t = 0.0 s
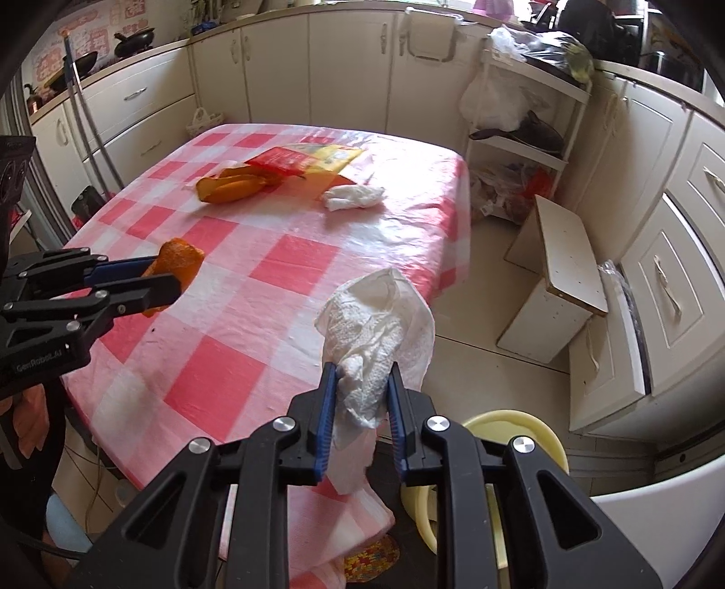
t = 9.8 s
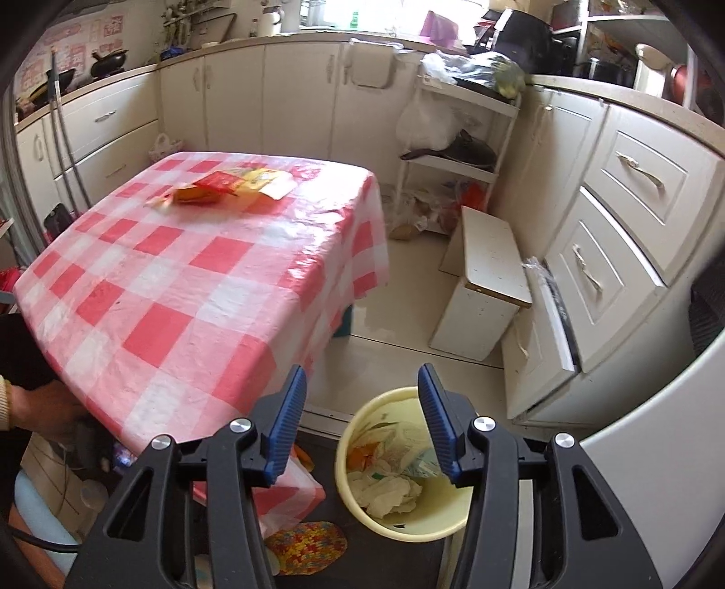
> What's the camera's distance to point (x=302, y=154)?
1171 mm
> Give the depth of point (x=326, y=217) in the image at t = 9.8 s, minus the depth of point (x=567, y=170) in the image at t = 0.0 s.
-366 mm
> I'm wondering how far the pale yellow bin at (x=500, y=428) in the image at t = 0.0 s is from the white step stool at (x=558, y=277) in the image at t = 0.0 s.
321 mm
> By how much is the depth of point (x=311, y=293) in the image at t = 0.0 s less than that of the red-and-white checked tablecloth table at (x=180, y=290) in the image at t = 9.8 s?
30 mm
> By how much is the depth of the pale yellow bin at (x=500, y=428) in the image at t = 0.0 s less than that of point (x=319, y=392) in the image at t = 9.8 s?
290 mm
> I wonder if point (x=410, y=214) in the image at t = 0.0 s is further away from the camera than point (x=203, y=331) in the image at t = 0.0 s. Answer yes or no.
yes
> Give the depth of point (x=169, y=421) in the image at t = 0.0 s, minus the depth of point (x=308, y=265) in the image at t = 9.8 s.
-134 mm
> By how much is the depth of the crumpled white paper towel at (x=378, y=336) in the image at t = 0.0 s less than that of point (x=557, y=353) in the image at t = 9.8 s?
303 mm
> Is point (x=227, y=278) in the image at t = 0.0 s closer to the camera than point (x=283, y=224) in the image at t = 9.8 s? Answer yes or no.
yes
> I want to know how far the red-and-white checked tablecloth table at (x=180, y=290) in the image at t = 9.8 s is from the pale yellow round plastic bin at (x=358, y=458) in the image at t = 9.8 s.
433 mm
